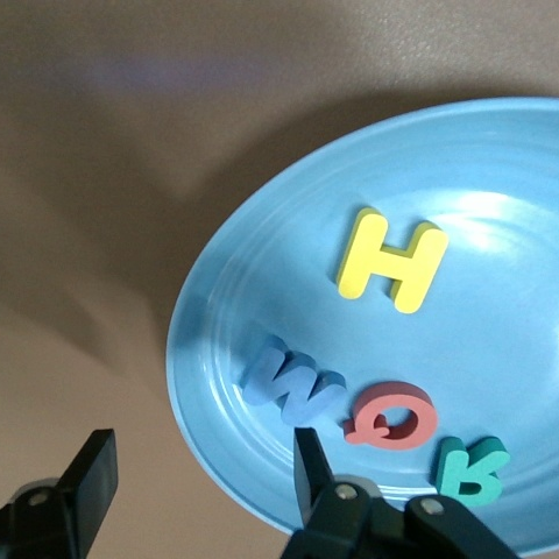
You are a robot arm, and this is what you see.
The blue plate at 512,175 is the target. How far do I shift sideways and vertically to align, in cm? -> 9.6 centimetres to the right and 9.5 centimetres up, roughly.
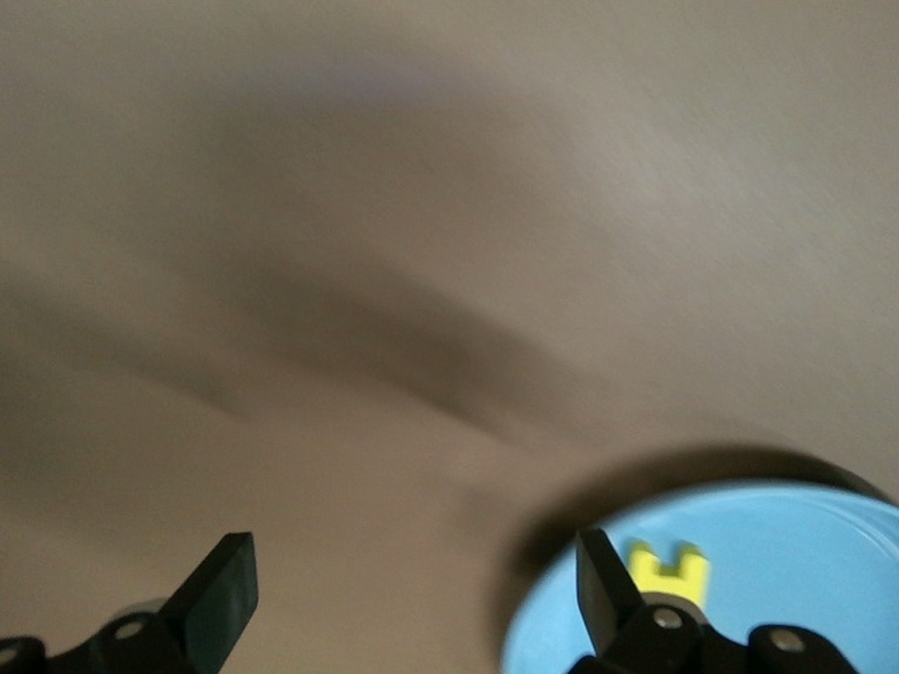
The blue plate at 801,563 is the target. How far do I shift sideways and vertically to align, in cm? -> 15.7 centimetres to the right and 4.1 centimetres down, roughly.
